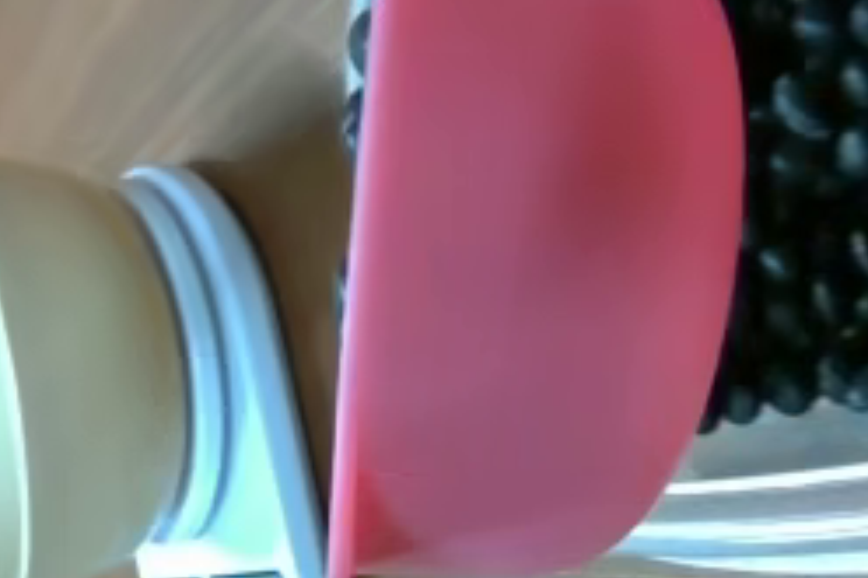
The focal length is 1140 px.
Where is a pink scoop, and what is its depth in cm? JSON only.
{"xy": [554, 110], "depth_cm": 10.1}
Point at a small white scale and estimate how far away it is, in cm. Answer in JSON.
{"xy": [229, 555], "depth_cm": 41.9}
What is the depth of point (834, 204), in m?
0.17
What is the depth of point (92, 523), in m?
0.36
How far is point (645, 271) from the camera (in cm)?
10.3
